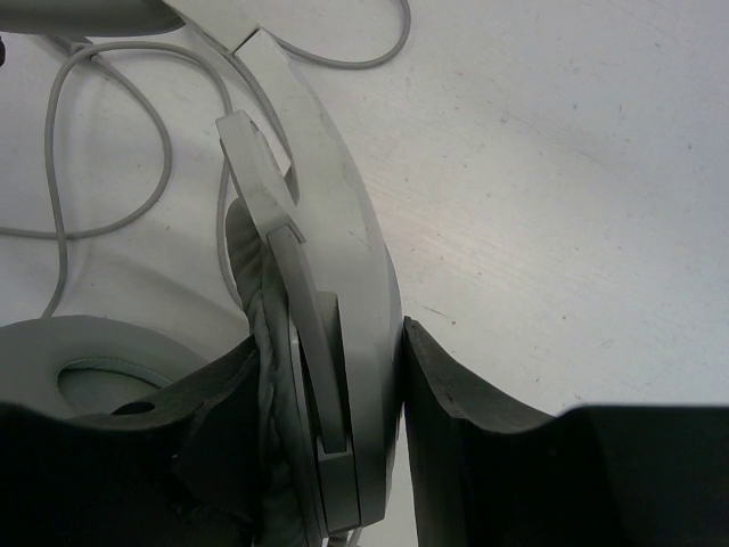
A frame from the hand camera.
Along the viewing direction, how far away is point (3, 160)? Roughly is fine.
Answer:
About 0.26 meters.
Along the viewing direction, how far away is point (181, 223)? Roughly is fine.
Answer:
About 0.27 meters.
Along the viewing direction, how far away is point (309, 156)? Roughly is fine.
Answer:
About 0.10 meters.
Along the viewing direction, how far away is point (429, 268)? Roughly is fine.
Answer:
About 0.28 meters.
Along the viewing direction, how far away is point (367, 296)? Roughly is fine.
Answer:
About 0.11 meters.
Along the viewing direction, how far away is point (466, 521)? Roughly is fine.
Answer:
About 0.07 meters.
